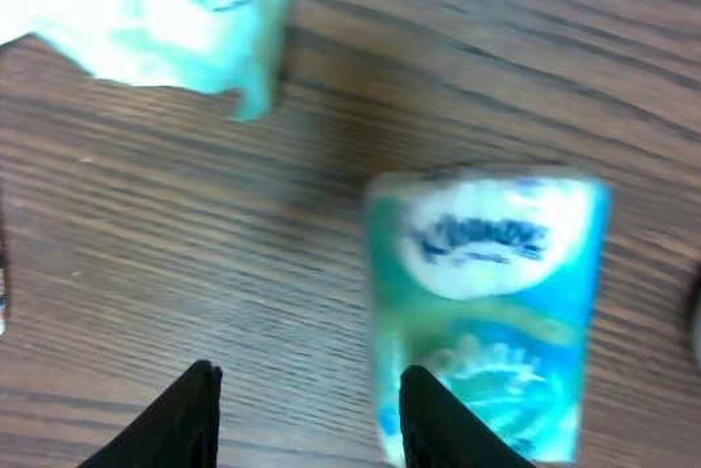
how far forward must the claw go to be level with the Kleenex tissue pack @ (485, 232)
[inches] 0.4 in
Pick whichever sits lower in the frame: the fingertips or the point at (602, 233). The fingertips
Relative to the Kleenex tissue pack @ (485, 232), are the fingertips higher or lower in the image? Lower
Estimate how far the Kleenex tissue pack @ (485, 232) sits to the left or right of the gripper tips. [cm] Right: 3.5 cm
